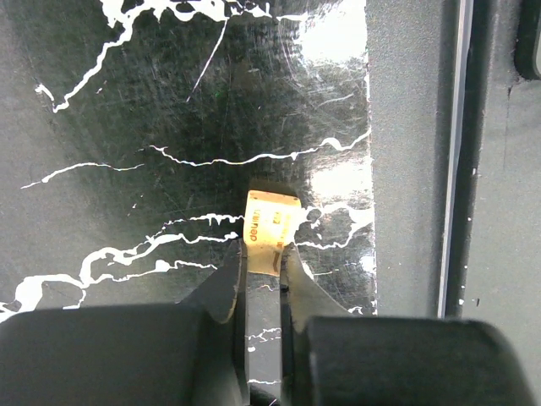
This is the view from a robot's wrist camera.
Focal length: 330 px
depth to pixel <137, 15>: 114 mm
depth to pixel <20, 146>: 132 mm
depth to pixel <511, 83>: 125 mm
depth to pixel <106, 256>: 155 mm
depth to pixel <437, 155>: 147 mm
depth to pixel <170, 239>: 152 mm
